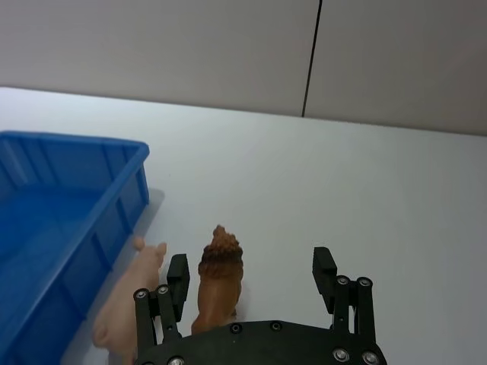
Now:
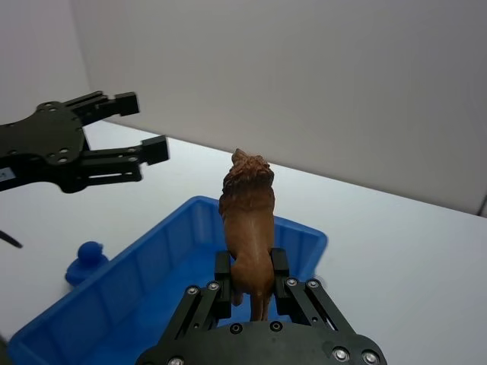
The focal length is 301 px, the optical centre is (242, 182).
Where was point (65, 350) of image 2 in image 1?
out of view
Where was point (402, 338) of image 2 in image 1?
[230, 221]
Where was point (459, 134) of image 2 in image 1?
[275, 42]
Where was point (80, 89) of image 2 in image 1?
out of view
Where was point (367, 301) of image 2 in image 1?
[201, 200]
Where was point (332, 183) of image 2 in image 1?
[177, 108]
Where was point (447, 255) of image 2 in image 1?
[274, 151]
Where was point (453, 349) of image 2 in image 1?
[268, 218]
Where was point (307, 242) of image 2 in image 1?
[131, 156]
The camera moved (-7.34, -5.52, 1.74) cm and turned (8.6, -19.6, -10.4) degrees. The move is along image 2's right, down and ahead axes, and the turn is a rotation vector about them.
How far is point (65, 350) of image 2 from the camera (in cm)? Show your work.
Match in image 1: out of view, so can't triangulate
Depth ~ 25.1 cm
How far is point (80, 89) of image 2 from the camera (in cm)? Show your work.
Match in image 1: out of view, so can't triangulate
Depth ~ 80.7 cm
